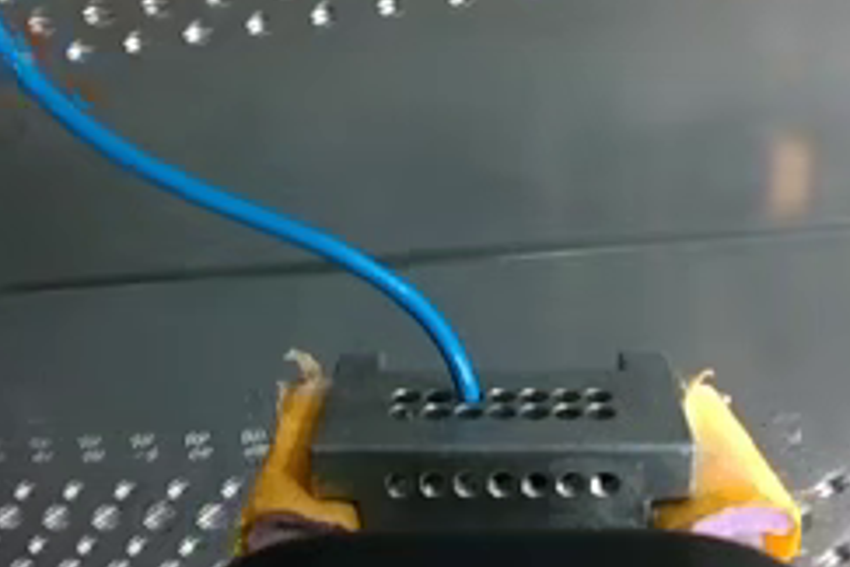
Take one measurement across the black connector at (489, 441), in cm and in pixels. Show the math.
True span ≈ 4.0 cm
Endpoints: (316, 441), (690, 441)
Span in pixels = 690 - 316 = 374 px
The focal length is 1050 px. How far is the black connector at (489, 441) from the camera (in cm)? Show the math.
Distance from the camera = focal length * true span / span in pixels = 1050 * 4.0 / 374 = 11.2 cm
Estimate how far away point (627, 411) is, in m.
0.115
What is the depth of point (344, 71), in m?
0.289
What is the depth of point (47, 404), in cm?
34.6
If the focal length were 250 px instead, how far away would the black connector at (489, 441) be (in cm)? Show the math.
Distance from the camera = focal length * true span / span in pixels = 250 * 4.0 / 374 = 2.7 cm
